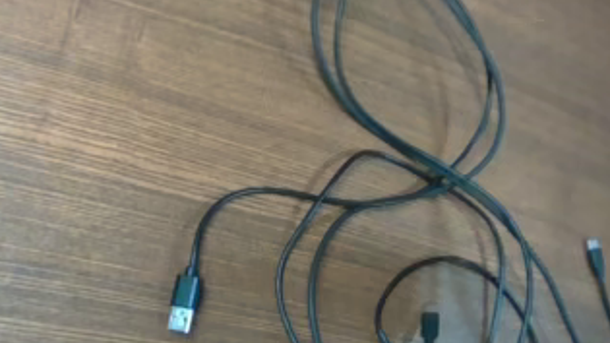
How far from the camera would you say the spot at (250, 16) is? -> 0.402 m
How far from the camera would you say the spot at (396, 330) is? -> 0.386 m
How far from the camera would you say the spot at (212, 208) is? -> 0.350 m
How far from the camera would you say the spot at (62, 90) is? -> 0.330 m
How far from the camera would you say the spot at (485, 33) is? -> 0.502 m
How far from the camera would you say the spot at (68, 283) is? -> 0.302 m
